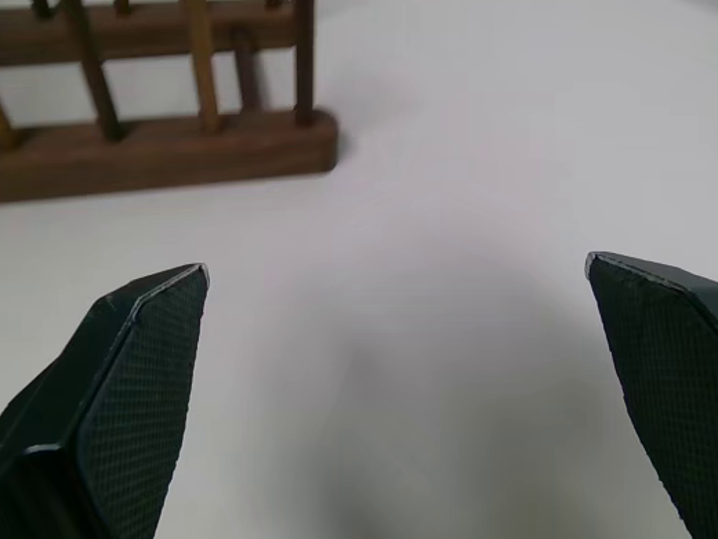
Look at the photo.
Input: The rack at (118, 149) is how far from the camera?
Output: 203 millimeters.
Input: Would you say pixel (84, 131) or pixel (90, 509) is farther from the camera?
Output: Pixel (84, 131).
Input: What distance separates pixel (158, 424) from the camera?
Output: 76 millimeters.
Input: which of pixel (94, 191) and pixel (98, 371) does the camera see from farther away
Output: Pixel (94, 191).
